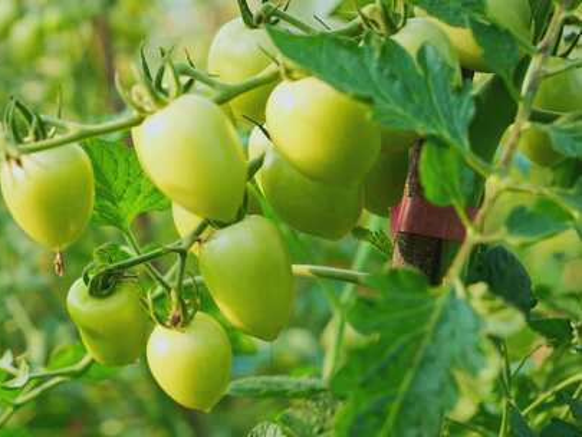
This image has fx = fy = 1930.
> how far between the green leaf at x=388, y=81 and the green tomato at x=194, y=157
9.9 cm
> how far between the point at x=170, y=337 and the point at x=224, y=263
6.8 cm
> how far between the point at x=58, y=164 and the point at x=168, y=351
12.3 cm
> Is the separation between the green tomato at x=194, y=157 and the camera under 200 cm? (Y/N)
Y
> From where this photo was taken, how far away is the green leaf at x=388, y=81?
88.8 cm
> How far does the camera sit from the point at x=58, y=164?
96.0 cm
> Compute the depth of the point at x=170, y=337 in camera coordinates.
101.7 cm
